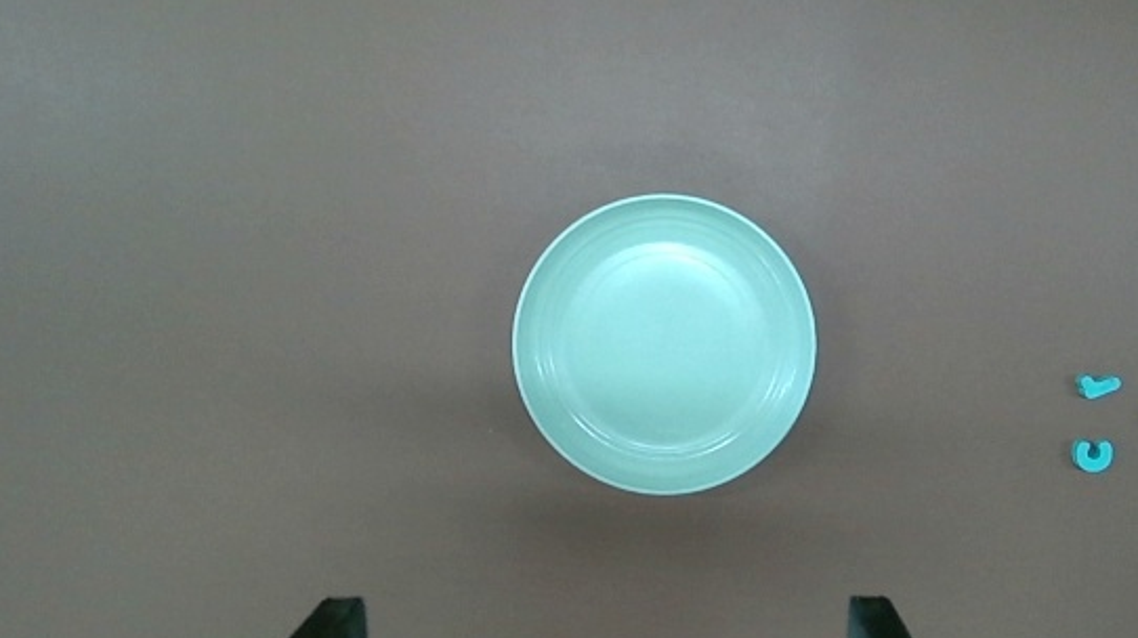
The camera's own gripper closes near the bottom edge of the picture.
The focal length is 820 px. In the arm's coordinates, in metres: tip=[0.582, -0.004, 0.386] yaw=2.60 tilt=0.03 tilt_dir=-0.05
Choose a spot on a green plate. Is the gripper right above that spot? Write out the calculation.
Green plate: at (662, 345)
Spot straight below the gripper: (663, 340)
Offset right in the image ≈ 0.000 m
Offset up in the image ≈ -0.004 m
Image right, in the arm's axes = (cos(yaw), sin(yaw)) = (cos(2.60), sin(2.60)) = (-0.857, 0.516)
Image up, in the arm's axes = (-sin(yaw), cos(yaw)) = (-0.516, -0.857)
Move = offset right × image right + offset up × image up = 0.000 × (-0.857, 0.516) + (-0.004) × (-0.516, -0.857) = (0.002, 0.003) m
New position = tip + move = (0.582, -0.004) + (0.002, 0.003) = (0.584, -0.001) m
Length of the move = √(0.002² + 0.003²) = 0.004 m
Lined up (within 0.02 m)? 0.004 < 0.02, so yes
